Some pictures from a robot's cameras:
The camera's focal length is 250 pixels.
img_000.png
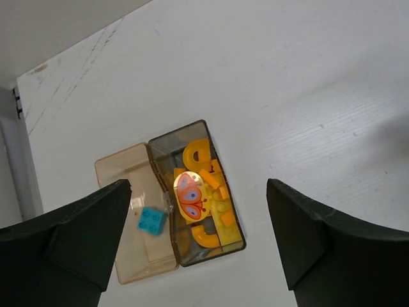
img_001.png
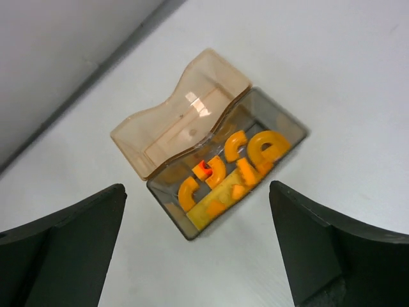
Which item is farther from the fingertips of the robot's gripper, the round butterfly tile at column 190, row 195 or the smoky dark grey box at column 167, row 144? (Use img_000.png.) The smoky dark grey box
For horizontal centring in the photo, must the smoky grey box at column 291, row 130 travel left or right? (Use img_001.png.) Left
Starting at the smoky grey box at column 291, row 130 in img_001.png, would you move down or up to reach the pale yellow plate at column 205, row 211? Down
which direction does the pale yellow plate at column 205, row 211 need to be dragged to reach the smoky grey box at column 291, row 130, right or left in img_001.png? Right
